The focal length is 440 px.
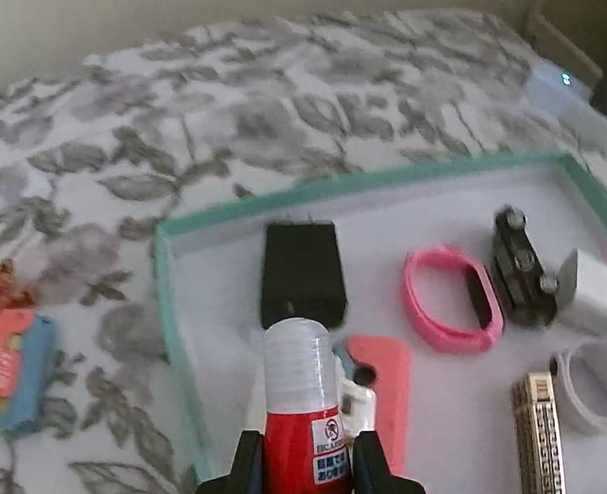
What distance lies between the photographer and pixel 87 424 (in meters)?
0.195

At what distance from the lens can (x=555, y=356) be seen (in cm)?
20.3

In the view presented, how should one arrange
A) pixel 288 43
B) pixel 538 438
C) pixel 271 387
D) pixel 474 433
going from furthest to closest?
pixel 288 43 → pixel 474 433 → pixel 538 438 → pixel 271 387

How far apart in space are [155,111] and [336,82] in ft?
0.496

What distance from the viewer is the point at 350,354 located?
19.6cm

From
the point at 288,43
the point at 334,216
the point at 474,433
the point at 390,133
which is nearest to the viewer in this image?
the point at 474,433

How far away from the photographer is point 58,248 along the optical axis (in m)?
0.259

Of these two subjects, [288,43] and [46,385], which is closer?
[46,385]

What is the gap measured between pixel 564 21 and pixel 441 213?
45.7 centimetres

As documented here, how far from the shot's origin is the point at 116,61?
392mm

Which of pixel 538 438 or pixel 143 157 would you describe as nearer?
pixel 538 438

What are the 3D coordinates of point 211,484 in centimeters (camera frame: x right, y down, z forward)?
(-2.1, 5.1, 8.5)

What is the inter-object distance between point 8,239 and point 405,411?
0.925 feet

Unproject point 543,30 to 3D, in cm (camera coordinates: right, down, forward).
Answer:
(32.9, -32.4, 50.2)

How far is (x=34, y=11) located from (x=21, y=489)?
0.465 m

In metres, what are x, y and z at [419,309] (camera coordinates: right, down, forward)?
(0.059, 0.031, 0.217)

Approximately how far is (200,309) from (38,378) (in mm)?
99

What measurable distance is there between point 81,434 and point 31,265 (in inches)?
4.85

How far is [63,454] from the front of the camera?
7.29 inches

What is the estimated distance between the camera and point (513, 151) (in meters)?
0.320

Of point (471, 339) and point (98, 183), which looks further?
point (98, 183)

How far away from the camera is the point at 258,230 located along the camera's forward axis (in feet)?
0.842

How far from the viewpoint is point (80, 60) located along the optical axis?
40.0 centimetres
